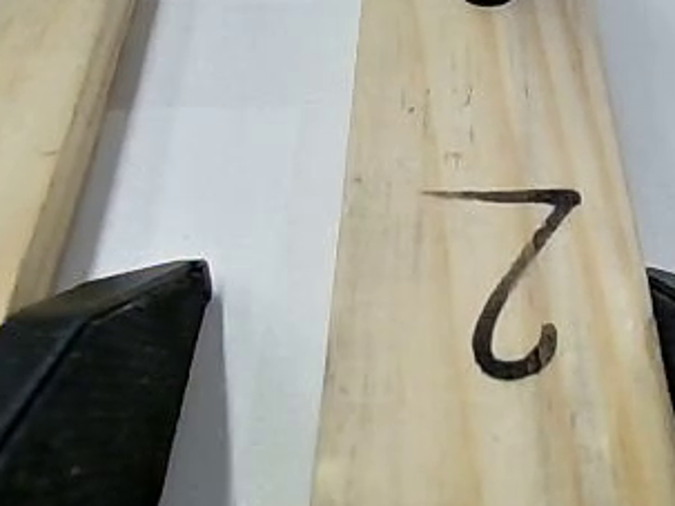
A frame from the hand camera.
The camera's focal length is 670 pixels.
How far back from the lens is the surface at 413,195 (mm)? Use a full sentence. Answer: Relative to the camera, the surface at 413,195 sits at a depth of 84 mm.
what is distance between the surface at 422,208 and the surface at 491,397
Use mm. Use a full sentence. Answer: The estimated distance from the surface at 491,397 to the surface at 422,208 is 26 mm.
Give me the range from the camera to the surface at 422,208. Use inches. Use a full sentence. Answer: In this image, the depth of the surface at 422,208 is roughly 3.3 in.
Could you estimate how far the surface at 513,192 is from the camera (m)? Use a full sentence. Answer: The surface at 513,192 is at a depth of 0.091 m.
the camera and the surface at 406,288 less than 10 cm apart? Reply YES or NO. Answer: YES
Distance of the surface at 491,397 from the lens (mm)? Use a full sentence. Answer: The depth of the surface at 491,397 is 71 mm.
